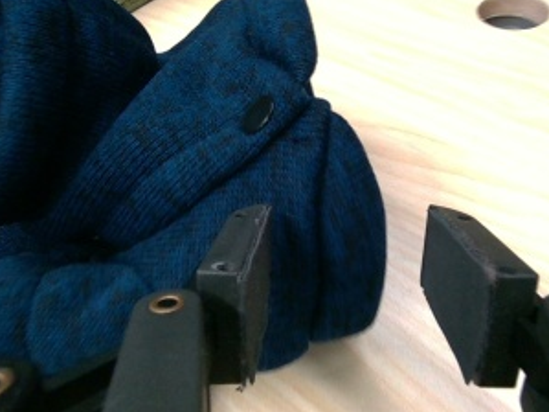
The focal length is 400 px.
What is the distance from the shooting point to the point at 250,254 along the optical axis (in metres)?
0.079

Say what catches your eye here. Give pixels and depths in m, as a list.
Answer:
- small dark button (257,114): 0.147 m

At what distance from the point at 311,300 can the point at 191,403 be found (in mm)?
100

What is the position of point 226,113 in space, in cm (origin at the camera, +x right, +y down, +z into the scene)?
(-1.8, -3.5, 15.3)

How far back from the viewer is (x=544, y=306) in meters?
0.063

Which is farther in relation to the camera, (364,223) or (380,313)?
(380,313)

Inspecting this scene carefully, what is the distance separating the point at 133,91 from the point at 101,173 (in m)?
0.043

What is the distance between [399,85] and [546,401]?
23.2 cm

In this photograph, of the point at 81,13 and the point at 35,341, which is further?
the point at 81,13

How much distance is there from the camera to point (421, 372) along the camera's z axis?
158mm

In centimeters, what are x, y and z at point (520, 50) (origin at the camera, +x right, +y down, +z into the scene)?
(16.5, -10.4, 25.3)

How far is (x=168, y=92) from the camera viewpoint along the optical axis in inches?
6.41

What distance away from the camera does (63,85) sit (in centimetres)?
15.4

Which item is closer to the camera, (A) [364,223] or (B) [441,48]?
(A) [364,223]

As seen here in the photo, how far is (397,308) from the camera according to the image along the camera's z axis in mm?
175

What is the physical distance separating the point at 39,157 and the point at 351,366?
0.484 ft

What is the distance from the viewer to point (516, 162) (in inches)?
8.02

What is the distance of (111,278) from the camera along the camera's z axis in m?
0.145
